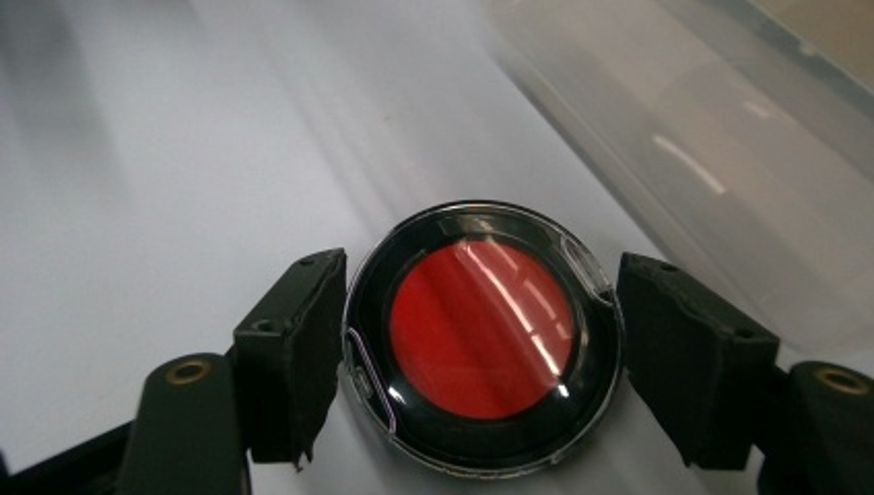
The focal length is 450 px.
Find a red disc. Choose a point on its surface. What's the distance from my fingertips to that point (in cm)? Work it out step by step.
Where the fingertips would meet: at (471, 273), depth ≈ 11.2 cm
Red disc: at (481, 331), depth ≈ 8.6 cm
Ahead = object depth - fingertip depth = 8.6 - 11.2 = -2.6 cm
Right of the fingertips ≈ 0.0 cm
Down from the fingertips ≈ 0.9 cm
Total distance = sqrt(ahead^2 + right^2 + down^2) = sqrt((-2.6)^2 + 0.0^2 + 0.9^2) = 2.8 cm
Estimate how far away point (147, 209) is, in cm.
12.8
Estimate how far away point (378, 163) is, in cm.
13.3
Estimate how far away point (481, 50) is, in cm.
15.3
